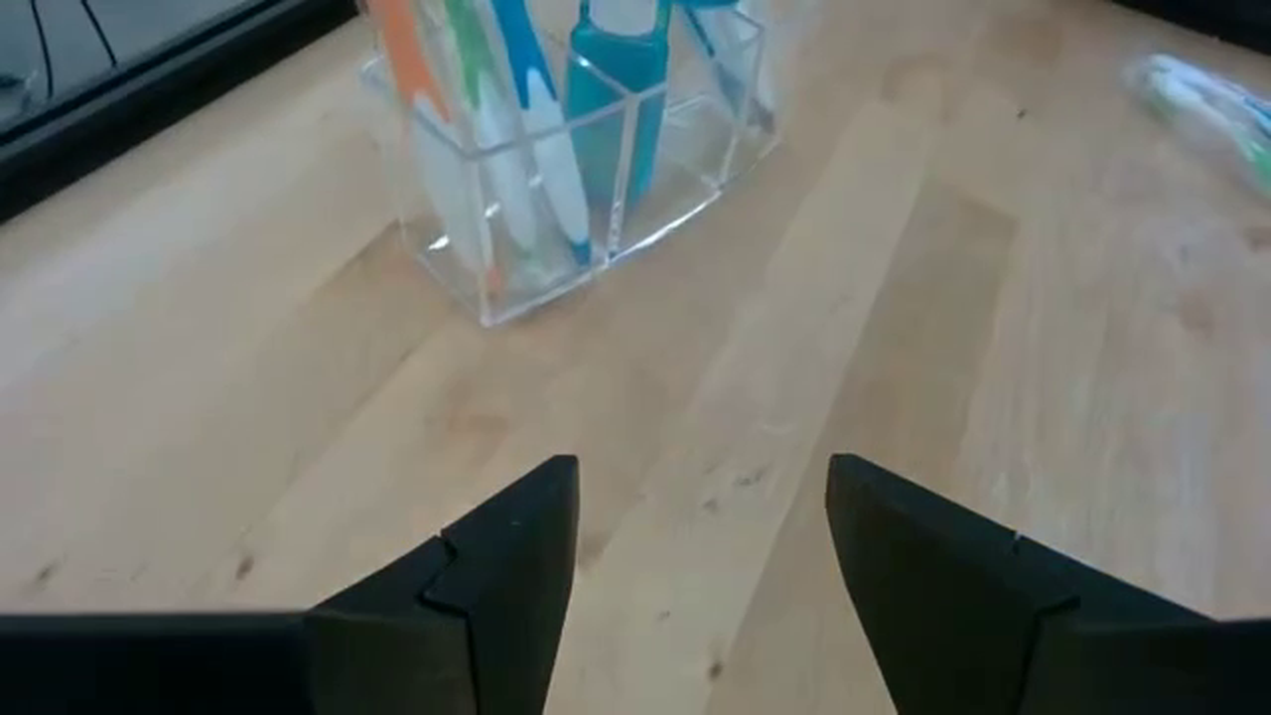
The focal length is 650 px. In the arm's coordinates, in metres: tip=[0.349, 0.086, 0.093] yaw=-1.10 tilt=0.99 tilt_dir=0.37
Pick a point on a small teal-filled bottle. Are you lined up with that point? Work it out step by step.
Small teal-filled bottle: pixel (620, 40)
Going straight down, the gripper lands at: (627, 626)
Offset right in the image ≈ -0.015 m
Offset up in the image ≈ 0.168 m
Image right, in the arm's axes = (cos(yaw), sin(yaw)) = (cos(-1.10), sin(-1.10)) = (0.454, -0.891)
Image up, in the arm's axes = (-sin(yaw), cos(yaw)) = (0.891, 0.454)
Move = offset right × image right + offset up × image up = -0.015 × (0.454, -0.891) + 0.168 × (0.891, 0.454) = (0.143, 0.090) m
Goal = tip + move = (0.349, 0.086) + (0.143, 0.090) = (0.492, 0.176) m
Distance to move = √(0.143² + 0.090²) = 0.169 m
Lined up (within 0.02 m)? 0.169 ≥ 0.02, so no
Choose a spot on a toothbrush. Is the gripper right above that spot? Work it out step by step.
Toothbrush: pixel (531, 78)
Going straight down, the gripper lands at: (627, 626)
Offset right in the image ≈ -0.043 m
Offset up in the image ≈ 0.147 m
Image right, in the arm's axes = (cos(yaw), sin(yaw)) = (cos(-1.10), sin(-1.10)) = (0.454, -0.891)
Image up, in the arm's axes = (-sin(yaw), cos(yaw)) = (0.891, 0.454)
Move = offset right × image right + offset up × image up = -0.043 × (0.454, -0.891) + 0.147 × (0.891, 0.454) = (0.111, 0.105) m
Goal = tip + move = (0.349, 0.086) + (0.111, 0.105) = (0.460, 0.191) m
Distance to move = √(0.111² + 0.105²) = 0.153 m
Lined up (within 0.02 m)? 0.153 ≥ 0.02, so no
